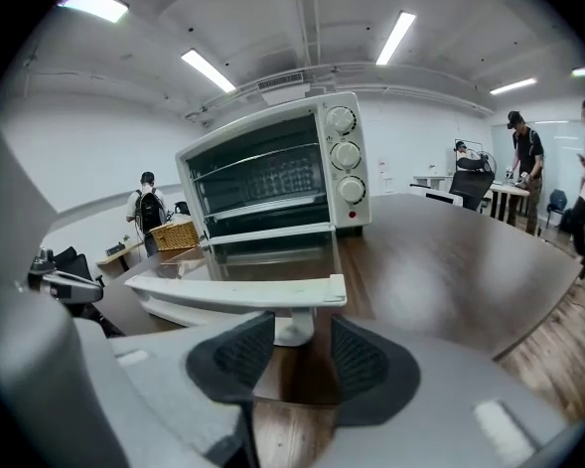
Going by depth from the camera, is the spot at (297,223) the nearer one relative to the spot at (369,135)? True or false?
true
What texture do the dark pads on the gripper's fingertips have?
Ridged
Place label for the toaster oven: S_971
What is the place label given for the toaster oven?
S_971
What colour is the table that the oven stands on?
Dark brown
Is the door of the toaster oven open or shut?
Open
